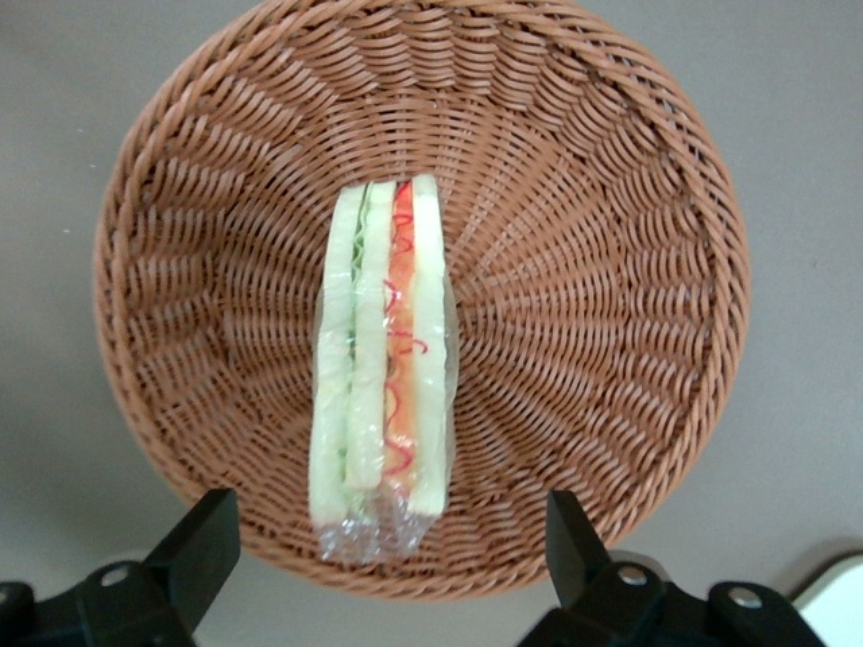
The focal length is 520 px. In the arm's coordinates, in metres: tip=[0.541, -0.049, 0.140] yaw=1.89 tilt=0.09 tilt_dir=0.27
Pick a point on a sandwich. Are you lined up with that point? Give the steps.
Sandwich: at (379, 368)
Going straight down, the gripper lands at: (399, 472)
Error right in the image ≈ -0.008 m
Error up in the image ≈ 0.029 m
Image right, in the arm's axes = (cos(yaw), sin(yaw)) = (cos(1.89), sin(1.89)) = (-0.314, 0.949)
Image up, in the arm's axes = (-sin(yaw), cos(yaw)) = (-0.949, -0.314)
Move = error right · image right + error up · image up = -0.008 · (-0.314, 0.949) + 0.029 · (-0.949, -0.314) = (-0.025, -0.017) m
New position = tip + move = (0.541, -0.049) + (-0.025, -0.017) = (0.516, -0.066) m
Length of the move = √((-0.025)² + (-0.017)²) = 0.030 m
Lined up (within 0.02 m)? 0.030 ≥ 0.02, so no
